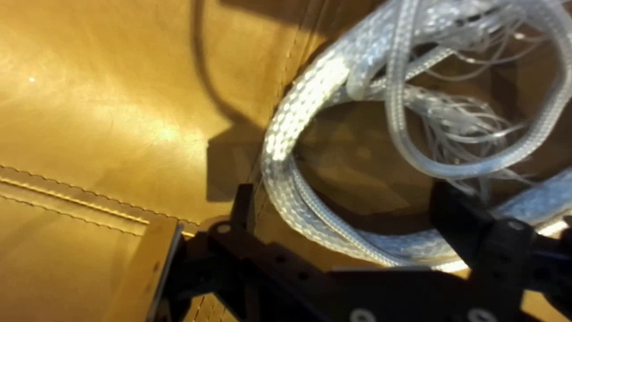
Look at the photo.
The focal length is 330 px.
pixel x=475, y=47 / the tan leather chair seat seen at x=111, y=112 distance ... 16.3 centimeters
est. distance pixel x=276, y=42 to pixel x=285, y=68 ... 1.1 centimeters
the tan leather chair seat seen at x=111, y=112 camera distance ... 15.2 centimeters
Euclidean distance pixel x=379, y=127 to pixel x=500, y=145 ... 5.5 centimeters
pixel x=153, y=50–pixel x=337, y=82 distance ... 8.1 centimeters
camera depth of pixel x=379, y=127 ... 15.4 centimeters
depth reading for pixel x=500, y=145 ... 15.0 centimeters
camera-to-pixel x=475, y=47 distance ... 13.7 centimeters
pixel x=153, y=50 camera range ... 14.2 centimeters
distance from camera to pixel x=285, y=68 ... 14.1 centimeters
